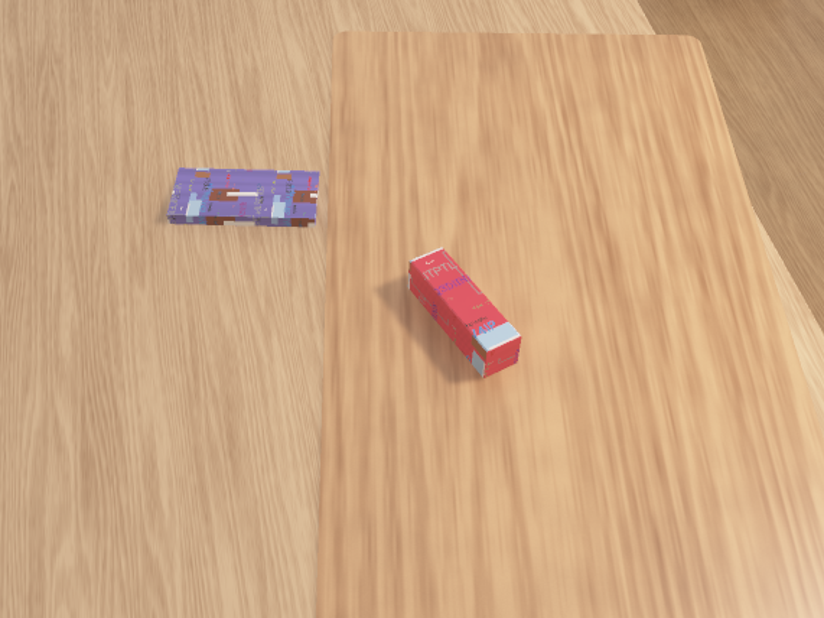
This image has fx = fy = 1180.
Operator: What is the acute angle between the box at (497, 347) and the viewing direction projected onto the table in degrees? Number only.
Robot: 34
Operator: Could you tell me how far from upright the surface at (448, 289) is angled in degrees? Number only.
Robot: 89
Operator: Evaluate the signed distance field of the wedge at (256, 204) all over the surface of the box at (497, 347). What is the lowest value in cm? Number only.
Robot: 8
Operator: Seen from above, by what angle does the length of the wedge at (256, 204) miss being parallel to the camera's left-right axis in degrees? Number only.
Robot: 0
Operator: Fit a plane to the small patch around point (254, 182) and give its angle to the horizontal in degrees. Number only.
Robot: 8
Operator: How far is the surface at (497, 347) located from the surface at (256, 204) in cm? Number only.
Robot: 20
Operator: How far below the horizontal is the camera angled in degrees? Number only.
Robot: 48
